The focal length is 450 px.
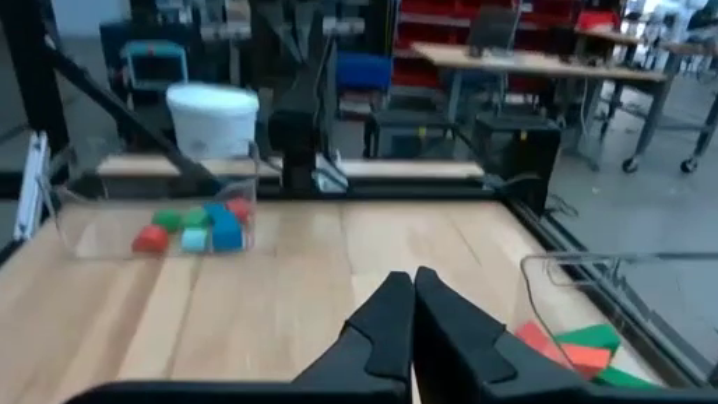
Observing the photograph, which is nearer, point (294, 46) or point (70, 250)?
point (294, 46)

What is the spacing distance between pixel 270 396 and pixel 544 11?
14.172 ft

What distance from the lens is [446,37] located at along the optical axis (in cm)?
380.8

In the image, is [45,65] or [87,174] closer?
[45,65]

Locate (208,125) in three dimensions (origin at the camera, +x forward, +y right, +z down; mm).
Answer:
(2133, -694, -355)

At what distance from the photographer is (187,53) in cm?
242.4

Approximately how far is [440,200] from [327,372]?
2.491ft

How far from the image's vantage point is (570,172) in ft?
10.73

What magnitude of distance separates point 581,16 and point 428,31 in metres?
1.21

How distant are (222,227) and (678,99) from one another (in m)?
4.76

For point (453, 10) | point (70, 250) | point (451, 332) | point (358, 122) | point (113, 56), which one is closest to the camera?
point (451, 332)

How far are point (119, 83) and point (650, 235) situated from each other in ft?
9.82

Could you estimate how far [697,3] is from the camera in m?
2.96

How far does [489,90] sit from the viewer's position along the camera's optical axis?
3.54 metres

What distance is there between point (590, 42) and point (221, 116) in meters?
3.02

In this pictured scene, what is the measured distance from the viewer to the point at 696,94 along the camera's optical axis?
4205 mm

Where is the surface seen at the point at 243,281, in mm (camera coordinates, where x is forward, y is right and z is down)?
(559, -140, 98)

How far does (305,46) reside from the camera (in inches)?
17.46

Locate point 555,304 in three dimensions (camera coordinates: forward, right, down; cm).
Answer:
(55.7, 24.5, 12.7)

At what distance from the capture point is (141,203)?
0.72m

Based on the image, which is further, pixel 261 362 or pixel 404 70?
pixel 404 70

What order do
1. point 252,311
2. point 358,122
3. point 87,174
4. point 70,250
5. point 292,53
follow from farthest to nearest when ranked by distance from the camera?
point 358,122 → point 87,174 → point 70,250 → point 252,311 → point 292,53

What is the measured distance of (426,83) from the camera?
3.87 meters
